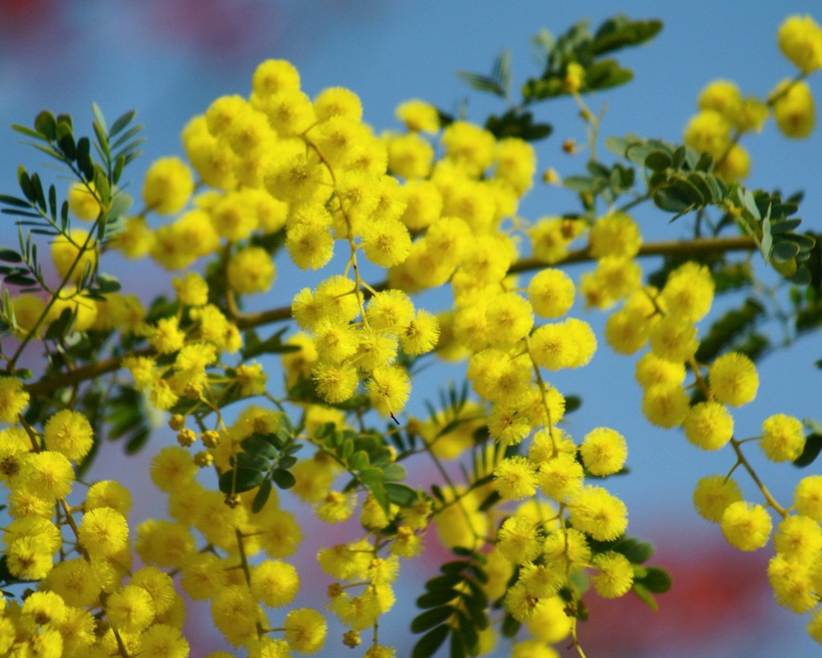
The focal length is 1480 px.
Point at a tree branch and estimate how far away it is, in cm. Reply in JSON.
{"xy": [519, 265], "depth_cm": 27.7}
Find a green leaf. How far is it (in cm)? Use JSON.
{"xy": [623, 34], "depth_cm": 30.0}
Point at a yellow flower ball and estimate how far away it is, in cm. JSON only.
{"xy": [794, 108], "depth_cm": 28.8}
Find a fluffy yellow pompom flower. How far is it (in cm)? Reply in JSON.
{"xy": [45, 475], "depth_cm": 23.4}
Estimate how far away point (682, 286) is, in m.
0.25
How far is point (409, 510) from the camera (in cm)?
24.9
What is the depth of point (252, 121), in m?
0.26
